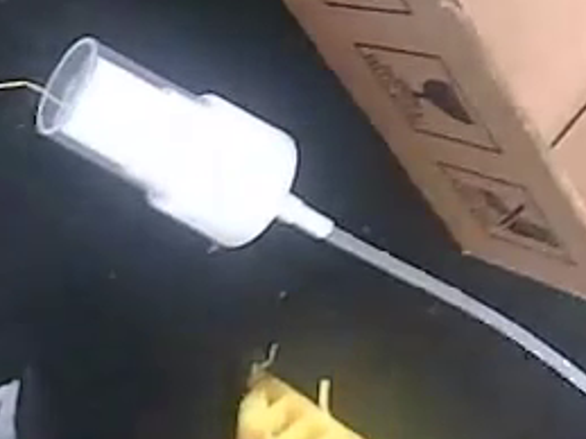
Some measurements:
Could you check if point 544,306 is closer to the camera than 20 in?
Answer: yes
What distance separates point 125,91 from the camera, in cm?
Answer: 17.9 cm
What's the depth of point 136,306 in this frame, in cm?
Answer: 20.2 cm
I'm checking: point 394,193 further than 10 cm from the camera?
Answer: yes
